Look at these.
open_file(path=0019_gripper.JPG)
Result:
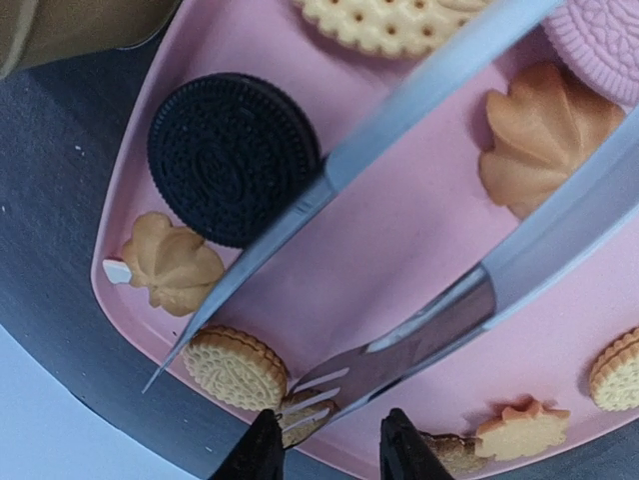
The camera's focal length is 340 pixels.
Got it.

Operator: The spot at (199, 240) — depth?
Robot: 10.3 cm.
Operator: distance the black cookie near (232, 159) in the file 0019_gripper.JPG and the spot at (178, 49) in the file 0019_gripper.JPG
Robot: 3.1 cm.
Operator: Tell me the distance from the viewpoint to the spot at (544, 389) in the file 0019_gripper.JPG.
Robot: 11.1 cm.
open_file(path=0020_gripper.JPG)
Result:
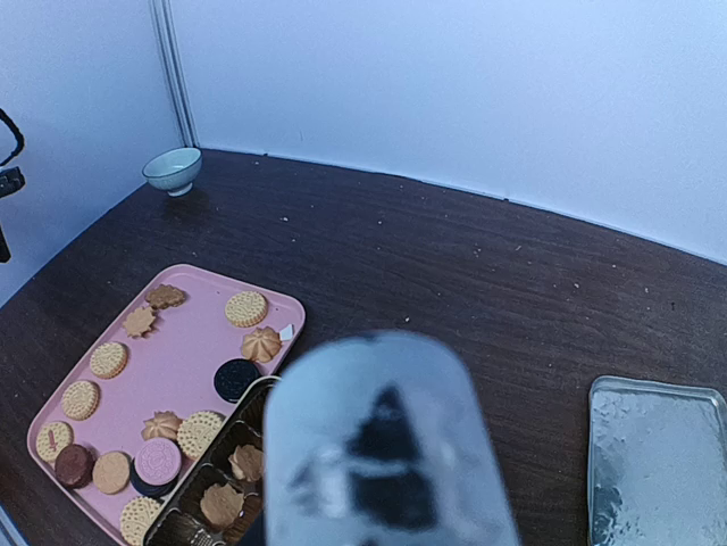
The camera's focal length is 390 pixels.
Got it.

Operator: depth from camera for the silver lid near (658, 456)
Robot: 26.3 cm.
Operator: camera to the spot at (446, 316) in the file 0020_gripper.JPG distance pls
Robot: 41.0 cm.
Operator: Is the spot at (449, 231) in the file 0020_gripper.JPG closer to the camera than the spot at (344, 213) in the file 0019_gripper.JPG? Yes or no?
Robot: No.
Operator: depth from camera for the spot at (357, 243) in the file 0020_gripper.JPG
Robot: 50.6 cm.
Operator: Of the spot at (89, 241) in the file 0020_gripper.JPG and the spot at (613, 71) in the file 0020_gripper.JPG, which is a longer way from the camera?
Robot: The spot at (89, 241) in the file 0020_gripper.JPG.
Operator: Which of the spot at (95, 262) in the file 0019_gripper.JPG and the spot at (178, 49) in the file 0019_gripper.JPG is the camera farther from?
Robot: The spot at (95, 262) in the file 0019_gripper.JPG.
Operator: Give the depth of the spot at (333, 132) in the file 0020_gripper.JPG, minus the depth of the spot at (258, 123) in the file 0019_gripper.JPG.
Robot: 59.2 cm.
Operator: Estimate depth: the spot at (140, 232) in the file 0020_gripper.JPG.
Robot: 54.6 cm.
